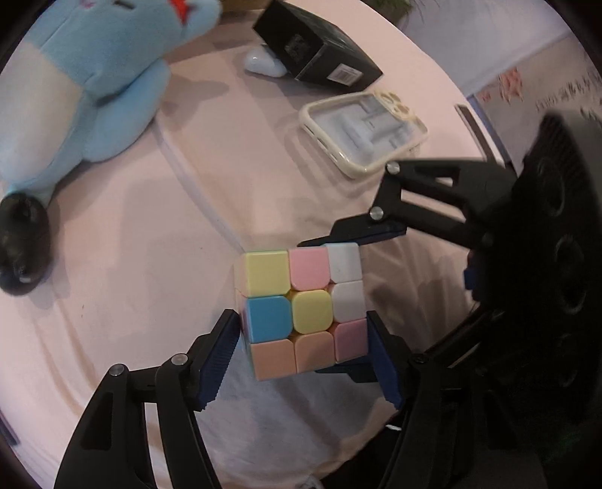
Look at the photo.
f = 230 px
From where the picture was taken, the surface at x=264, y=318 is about 9 cm away.
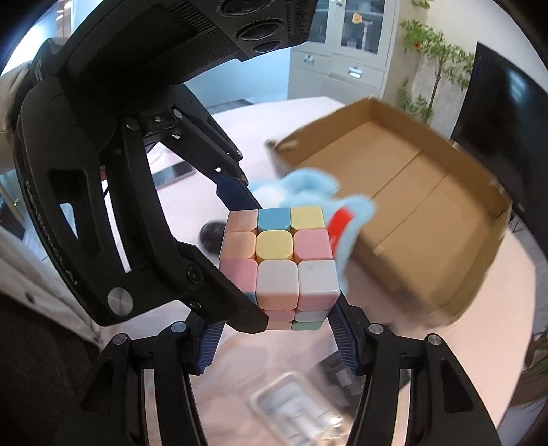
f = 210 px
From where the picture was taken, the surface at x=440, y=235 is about 30 cm away.
